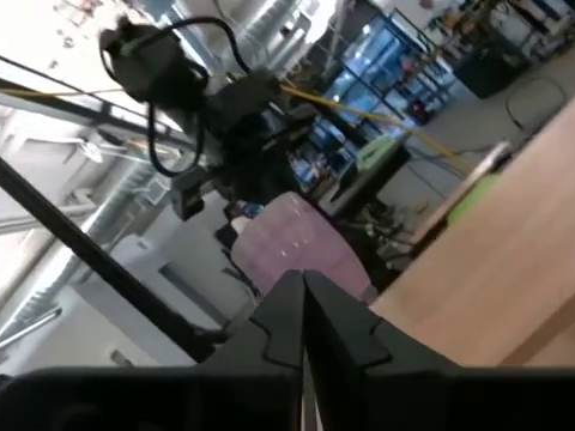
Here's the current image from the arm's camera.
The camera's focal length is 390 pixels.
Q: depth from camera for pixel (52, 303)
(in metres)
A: Depth: 5.02 metres.
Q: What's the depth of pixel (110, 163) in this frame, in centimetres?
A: The depth is 483 centimetres.
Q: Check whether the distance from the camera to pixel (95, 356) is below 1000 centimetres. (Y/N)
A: Y
